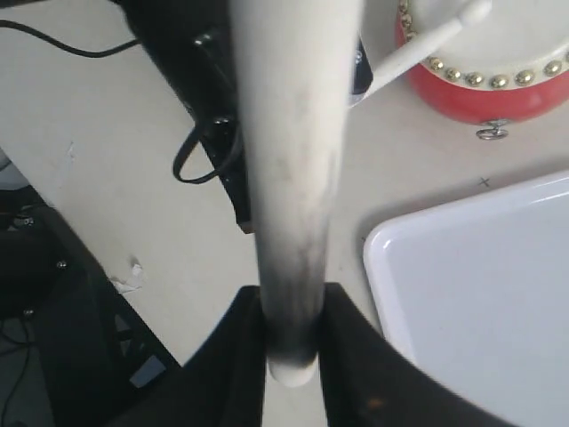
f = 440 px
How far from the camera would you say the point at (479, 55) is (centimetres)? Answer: 26.3 centimetres.
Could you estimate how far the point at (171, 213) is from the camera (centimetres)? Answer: 47.0 centimetres.
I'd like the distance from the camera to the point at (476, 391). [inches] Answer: 13.5 inches.
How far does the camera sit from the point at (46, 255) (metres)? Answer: 0.490 metres.
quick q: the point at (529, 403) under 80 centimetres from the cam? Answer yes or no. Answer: Yes.
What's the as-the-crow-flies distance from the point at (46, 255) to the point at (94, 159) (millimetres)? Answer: 120 millimetres.
